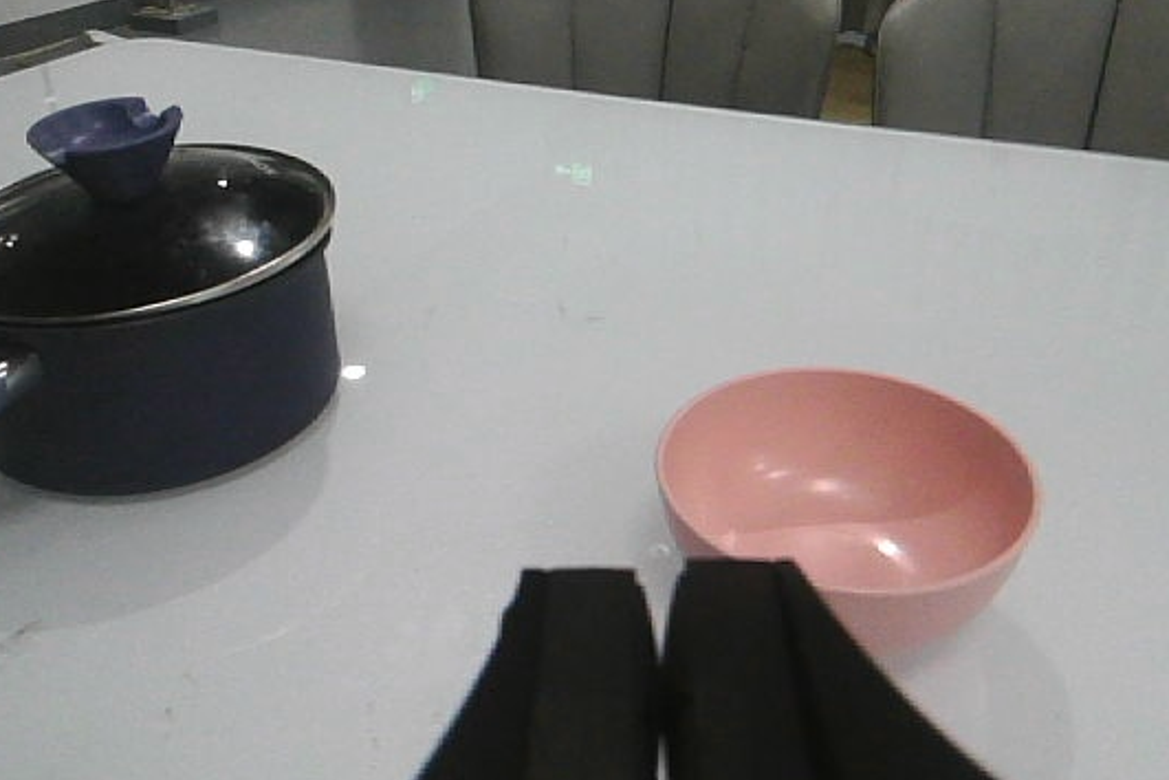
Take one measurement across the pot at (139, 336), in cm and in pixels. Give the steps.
True span: about 17.2 cm
Edges: (137, 100), (137, 492)
Span in pixels = 492 - 100 = 392 px
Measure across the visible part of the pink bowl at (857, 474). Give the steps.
True span: about 13.5 cm
Edges: (686, 405), (1007, 576)
Span in pixels = sqrt((1007 - 686)^2 + (576 - 405)^2) = 364 px
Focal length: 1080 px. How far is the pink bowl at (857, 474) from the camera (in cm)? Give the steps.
Distance from the camera = focal length * true span / span in pixels = 1080 * 13.5 / 364 = 40.1 cm
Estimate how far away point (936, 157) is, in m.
0.837
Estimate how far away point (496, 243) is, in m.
0.694
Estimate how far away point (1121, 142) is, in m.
1.235
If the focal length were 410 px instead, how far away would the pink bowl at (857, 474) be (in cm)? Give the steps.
Distance from the camera = focal length * true span / span in pixels = 410 * 13.5 / 364 = 15.2 cm
